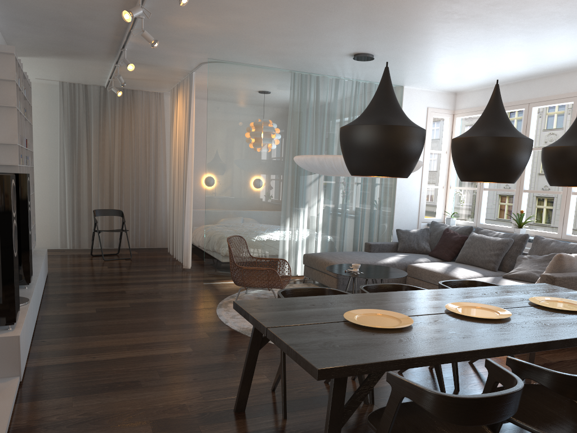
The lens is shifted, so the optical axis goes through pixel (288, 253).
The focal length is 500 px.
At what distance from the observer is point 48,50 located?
6003 millimetres

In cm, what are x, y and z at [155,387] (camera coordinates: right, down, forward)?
(-87, 87, 325)

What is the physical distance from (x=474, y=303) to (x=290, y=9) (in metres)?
2.85

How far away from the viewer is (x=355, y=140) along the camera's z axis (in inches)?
90.0

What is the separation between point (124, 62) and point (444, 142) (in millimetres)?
41136

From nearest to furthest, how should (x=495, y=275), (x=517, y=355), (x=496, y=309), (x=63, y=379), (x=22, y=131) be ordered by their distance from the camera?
(x=496, y=309), (x=63, y=379), (x=517, y=355), (x=22, y=131), (x=495, y=275)

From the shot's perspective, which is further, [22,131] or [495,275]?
[495,275]

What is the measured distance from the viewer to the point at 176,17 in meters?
4.52

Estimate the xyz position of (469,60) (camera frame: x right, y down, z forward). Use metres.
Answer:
(2.02, -2.16, 5.56)

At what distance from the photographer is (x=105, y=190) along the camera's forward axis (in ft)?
28.2

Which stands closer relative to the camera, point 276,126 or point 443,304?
point 443,304

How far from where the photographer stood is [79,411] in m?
2.88

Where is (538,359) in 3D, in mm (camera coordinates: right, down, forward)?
(2068, 875, 4115)

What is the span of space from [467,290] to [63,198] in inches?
280

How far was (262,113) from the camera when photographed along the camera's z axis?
6.41 m

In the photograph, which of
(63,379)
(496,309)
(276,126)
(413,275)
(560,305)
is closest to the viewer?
(496,309)

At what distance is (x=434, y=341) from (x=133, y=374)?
2.14 m

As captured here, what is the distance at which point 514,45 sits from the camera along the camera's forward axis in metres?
4.92

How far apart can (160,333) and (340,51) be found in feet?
11.6

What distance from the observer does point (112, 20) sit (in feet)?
15.4

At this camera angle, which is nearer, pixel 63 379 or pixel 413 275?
pixel 63 379

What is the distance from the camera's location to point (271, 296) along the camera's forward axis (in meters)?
5.89

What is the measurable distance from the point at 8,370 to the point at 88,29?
354 cm
